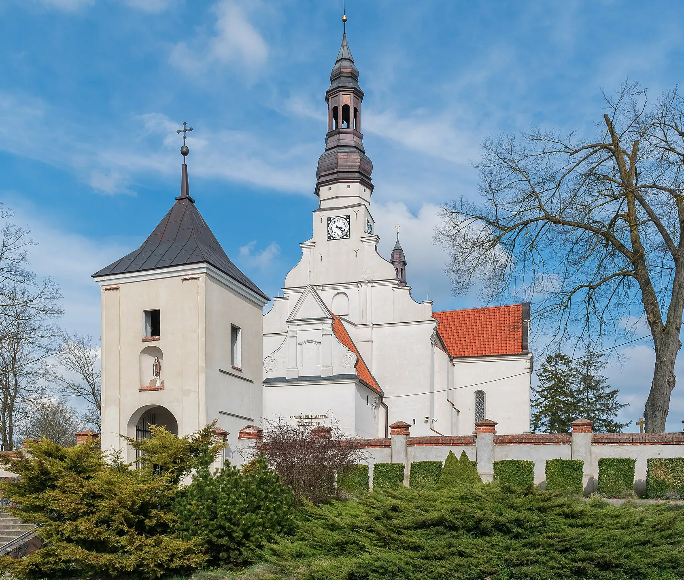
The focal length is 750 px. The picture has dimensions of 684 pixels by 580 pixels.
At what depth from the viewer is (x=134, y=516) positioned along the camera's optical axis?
1291cm

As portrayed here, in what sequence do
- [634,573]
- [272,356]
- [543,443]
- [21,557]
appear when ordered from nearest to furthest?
[634,573] < [21,557] < [543,443] < [272,356]

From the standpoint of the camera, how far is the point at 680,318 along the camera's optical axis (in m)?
19.5

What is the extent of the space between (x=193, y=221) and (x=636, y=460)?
41.5ft

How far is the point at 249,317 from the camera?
20.3 meters

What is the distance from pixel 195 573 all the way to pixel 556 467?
911cm

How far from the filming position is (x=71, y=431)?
4583 cm

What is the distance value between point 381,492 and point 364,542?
145 cm

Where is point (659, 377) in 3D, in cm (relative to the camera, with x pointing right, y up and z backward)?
(806, -222, -1931)

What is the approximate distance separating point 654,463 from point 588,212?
6885mm

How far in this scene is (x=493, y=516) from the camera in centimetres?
1114

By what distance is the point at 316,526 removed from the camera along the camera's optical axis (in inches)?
489

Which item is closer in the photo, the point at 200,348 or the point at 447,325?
the point at 200,348

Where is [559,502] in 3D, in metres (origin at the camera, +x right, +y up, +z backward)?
(3.21, -3.14, -11.26)

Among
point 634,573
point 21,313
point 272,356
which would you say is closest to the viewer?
point 634,573

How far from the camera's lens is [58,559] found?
13.2 metres

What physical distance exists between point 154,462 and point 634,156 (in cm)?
1521

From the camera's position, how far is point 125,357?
18112mm

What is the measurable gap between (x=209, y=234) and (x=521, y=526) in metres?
12.2

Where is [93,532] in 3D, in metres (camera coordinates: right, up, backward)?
(-4.19, -4.08, -12.62)

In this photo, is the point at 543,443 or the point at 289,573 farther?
the point at 543,443

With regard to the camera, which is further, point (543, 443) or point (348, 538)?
point (543, 443)

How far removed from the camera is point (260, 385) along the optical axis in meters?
20.5
